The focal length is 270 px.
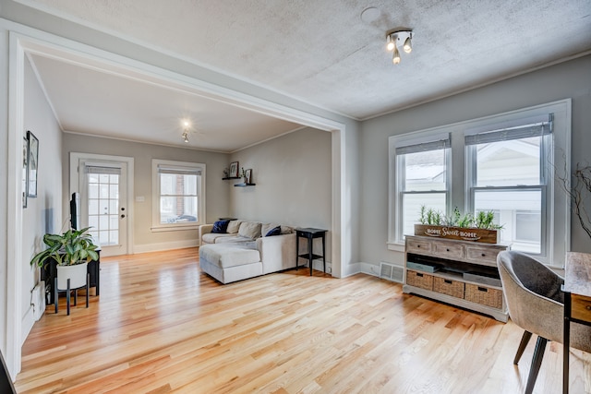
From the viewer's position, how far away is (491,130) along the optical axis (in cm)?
297

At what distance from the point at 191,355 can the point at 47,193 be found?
3135 millimetres

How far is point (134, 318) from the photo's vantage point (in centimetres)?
276

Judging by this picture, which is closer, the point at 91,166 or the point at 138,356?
the point at 138,356

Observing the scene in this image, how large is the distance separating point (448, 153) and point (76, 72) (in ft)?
14.1

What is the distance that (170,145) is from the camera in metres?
6.39

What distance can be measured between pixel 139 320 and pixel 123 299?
760 millimetres

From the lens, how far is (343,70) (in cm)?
274

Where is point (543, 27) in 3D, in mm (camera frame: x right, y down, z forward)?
(1889, -1294, 2035)

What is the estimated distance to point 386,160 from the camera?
13.1 feet

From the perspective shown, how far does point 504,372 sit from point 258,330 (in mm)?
1928

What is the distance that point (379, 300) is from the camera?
10.4 feet

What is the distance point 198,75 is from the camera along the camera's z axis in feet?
8.43

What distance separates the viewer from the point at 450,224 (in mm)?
3184

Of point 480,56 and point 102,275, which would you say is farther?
point 102,275

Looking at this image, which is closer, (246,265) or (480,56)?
(480,56)

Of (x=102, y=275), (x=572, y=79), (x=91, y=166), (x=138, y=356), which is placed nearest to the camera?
(x=138, y=356)

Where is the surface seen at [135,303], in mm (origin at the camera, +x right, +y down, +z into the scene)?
(-1893, 1255, 3156)

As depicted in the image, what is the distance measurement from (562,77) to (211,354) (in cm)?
402

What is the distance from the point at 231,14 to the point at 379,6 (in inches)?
40.8

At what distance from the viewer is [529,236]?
278 cm

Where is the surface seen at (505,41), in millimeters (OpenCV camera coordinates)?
(1753, -1294, 2229)

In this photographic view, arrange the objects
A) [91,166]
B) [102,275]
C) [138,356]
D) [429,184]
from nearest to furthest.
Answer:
1. [138,356]
2. [429,184]
3. [102,275]
4. [91,166]
